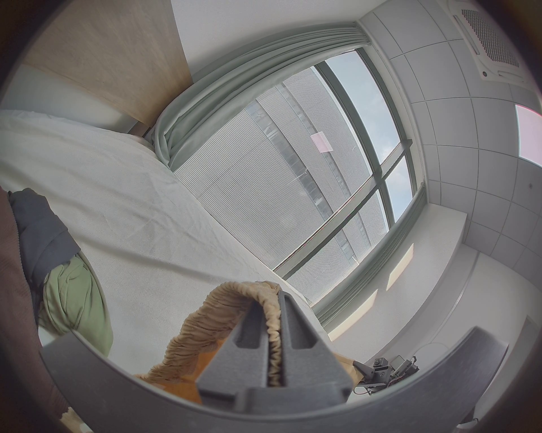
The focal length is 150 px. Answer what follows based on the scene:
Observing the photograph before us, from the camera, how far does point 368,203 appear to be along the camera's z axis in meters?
1.515

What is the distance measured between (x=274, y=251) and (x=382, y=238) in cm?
150.3

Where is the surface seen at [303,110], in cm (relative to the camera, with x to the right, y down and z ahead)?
(28.7, -93.1, 108.9)

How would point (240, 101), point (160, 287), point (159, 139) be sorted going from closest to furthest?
point (160, 287)
point (159, 139)
point (240, 101)

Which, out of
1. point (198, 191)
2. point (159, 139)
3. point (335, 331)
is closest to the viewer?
point (159, 139)

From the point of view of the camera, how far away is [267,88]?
0.822 m

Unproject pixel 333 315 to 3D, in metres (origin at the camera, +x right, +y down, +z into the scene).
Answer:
(0.828, 1.297, 1.608)

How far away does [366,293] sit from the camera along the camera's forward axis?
1.675 meters

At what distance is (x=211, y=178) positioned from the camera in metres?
1.035

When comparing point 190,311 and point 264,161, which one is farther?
point 264,161

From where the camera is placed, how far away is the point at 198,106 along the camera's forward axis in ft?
2.252

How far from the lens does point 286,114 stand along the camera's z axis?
106.1 cm

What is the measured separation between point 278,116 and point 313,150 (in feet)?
1.436

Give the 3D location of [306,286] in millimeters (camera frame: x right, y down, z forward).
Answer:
(403, 772, 1515)

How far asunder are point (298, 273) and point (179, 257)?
4.133ft

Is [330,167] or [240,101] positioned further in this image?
[330,167]

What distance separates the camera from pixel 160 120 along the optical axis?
0.616m

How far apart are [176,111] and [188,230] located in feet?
2.299

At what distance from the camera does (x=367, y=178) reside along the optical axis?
154.6cm

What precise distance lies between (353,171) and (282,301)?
1.733m

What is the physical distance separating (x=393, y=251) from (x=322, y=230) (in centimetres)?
136.7

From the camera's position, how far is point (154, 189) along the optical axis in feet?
1.619

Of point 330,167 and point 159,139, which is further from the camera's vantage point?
point 330,167
